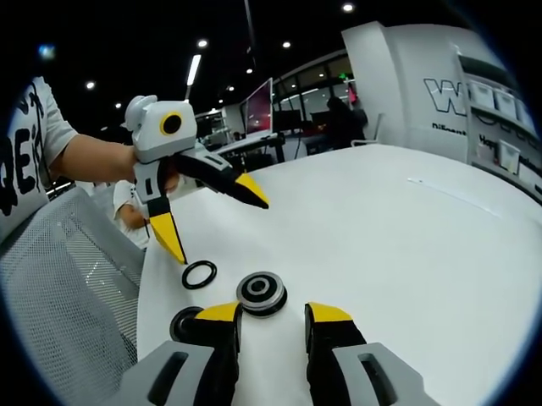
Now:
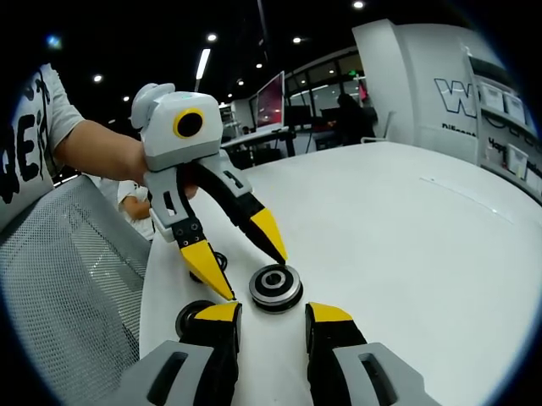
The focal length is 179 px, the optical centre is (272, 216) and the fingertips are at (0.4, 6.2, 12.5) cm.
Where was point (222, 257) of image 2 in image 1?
[211, 265]
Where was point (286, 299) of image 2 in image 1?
[270, 304]
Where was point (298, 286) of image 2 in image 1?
[282, 291]
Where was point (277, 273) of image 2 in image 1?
[262, 280]
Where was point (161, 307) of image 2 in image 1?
[157, 313]
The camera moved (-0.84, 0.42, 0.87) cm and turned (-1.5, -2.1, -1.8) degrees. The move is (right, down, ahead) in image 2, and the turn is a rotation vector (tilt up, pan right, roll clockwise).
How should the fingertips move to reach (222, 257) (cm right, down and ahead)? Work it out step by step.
Same point in image 1: (211, 265)
Lens distortion: small
Without the rotation = (211, 265) rotated by (1.5, 2.1, 1.8) degrees = (217, 258)
Parallax in x = 217 − 222 = -5 px, too small to triangulate
Depth by eye ≈ 19.9 cm
Right of the camera ≈ -5.9 cm
Down from the camera ≈ 4.8 cm
From the fingertips = (right, down, depth) − fingertips = (-5.9, 4.8, 19.9) − (0.4, 6.2, 12.5) = (-6.3, -1.4, 7.4) cm
Between the fingers? no
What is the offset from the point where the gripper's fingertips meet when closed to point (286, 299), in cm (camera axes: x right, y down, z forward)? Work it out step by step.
Same point in image 1: (270, 304)
Lens distortion: too large to triangulate
Depth by eye ≈ 12.3 cm
Right of the camera ≈ 1.0 cm
Down from the camera ≈ 6.2 cm
From the fingertips = (right, down, depth) − fingertips = (1.0, 6.2, 12.3) − (0.4, 6.2, 12.5) = (0.6, 0.0, -0.2) cm
Between the fingers? yes
